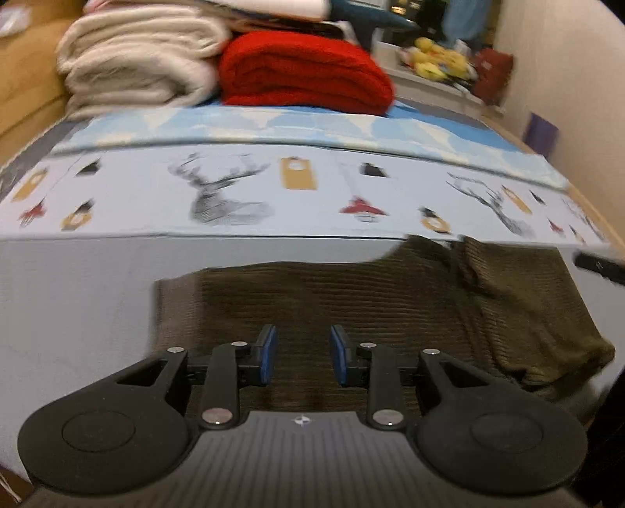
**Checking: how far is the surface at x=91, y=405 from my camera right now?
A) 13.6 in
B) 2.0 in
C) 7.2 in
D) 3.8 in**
B

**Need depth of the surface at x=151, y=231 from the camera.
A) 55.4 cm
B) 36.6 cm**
B

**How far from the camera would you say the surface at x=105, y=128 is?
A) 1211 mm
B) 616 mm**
B

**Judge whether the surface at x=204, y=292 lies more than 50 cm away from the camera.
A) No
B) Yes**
A

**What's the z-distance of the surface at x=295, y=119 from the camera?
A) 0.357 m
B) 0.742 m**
B

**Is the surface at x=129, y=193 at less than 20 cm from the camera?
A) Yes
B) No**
B

